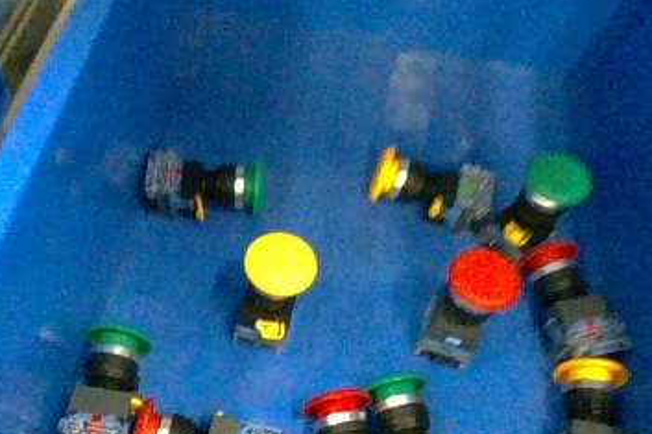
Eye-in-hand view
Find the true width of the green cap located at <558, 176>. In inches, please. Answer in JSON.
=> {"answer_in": 1.5}
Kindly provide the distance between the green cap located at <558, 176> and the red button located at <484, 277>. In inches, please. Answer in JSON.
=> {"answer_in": 3.8}
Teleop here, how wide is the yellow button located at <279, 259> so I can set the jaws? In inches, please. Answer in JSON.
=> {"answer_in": 1.5}
